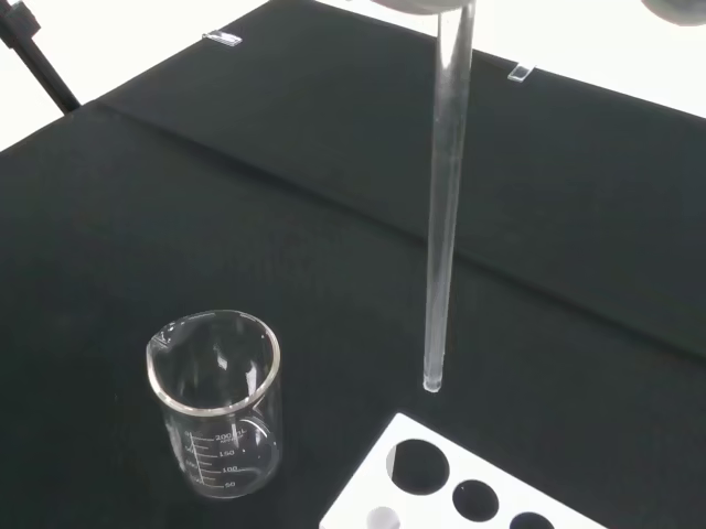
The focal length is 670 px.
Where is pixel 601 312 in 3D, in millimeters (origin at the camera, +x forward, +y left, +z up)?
(526, -190, -37)

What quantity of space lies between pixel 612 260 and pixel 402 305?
18.8cm

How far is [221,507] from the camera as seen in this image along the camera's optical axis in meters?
0.41

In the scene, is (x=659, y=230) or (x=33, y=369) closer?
(x=33, y=369)

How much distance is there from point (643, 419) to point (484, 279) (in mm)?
157

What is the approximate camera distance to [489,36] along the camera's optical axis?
0.85 metres

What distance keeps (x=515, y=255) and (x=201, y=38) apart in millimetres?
497

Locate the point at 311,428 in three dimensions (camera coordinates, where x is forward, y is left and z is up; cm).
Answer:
(44.5, 2.9, -10.8)

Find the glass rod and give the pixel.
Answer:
(432, 379)

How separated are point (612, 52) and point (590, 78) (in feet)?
0.13

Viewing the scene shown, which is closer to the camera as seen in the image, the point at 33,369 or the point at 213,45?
the point at 33,369

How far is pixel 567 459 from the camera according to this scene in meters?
0.43

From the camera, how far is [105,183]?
62.1 centimetres

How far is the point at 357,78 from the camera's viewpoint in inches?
30.43

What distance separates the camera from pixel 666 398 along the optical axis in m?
0.47

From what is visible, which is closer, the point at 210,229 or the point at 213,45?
the point at 210,229

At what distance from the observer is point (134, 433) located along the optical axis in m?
0.44

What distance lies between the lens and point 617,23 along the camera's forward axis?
792 millimetres
